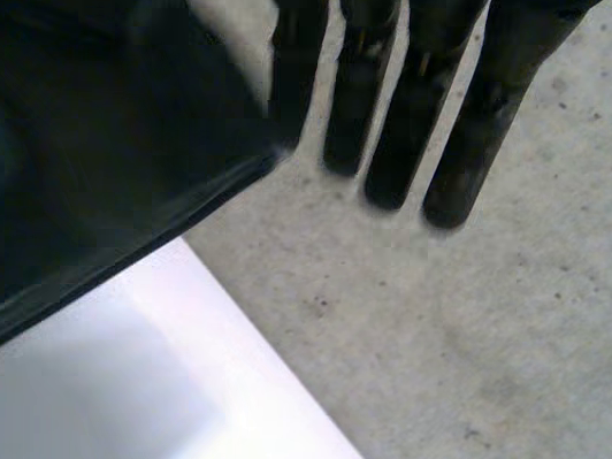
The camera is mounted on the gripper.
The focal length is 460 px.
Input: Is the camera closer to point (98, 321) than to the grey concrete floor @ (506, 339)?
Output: Yes.
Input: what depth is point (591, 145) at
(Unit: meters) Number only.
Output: 0.45
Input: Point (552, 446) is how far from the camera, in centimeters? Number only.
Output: 44
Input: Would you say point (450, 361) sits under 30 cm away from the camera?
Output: No.
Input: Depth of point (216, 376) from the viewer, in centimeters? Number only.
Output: 36
